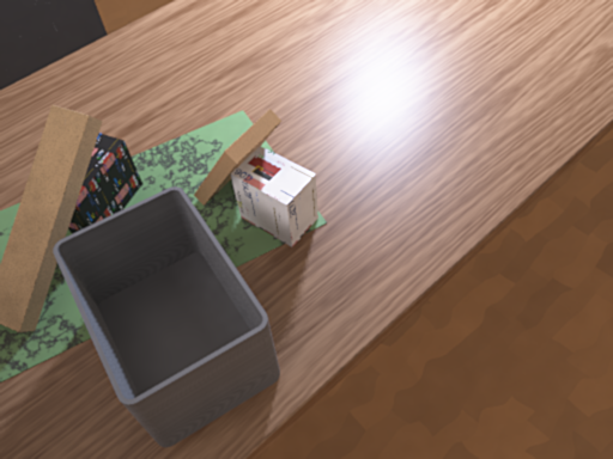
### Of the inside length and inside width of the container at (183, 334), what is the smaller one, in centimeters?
13

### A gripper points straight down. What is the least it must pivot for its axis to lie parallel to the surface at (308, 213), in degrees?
0

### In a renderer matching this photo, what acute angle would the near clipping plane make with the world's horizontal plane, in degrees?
36

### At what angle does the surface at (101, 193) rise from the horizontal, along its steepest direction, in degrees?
90

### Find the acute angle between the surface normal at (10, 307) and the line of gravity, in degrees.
33

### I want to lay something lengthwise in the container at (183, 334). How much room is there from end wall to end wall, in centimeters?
18

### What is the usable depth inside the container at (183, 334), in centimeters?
11

